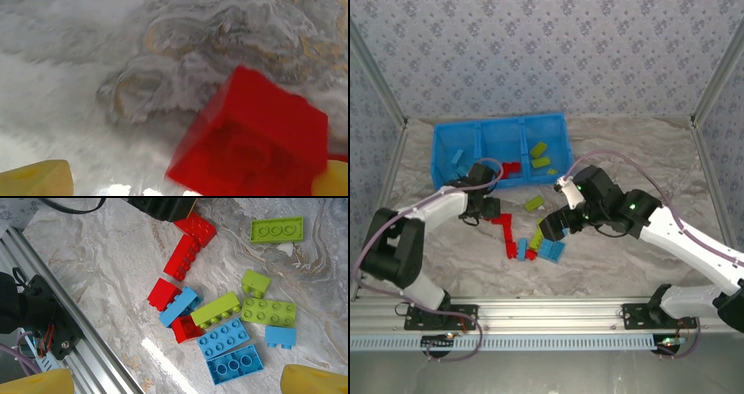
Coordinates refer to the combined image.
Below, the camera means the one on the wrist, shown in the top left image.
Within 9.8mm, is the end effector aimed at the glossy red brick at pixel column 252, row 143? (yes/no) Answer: no
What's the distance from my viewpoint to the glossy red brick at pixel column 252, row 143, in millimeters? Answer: Close to 88mm.
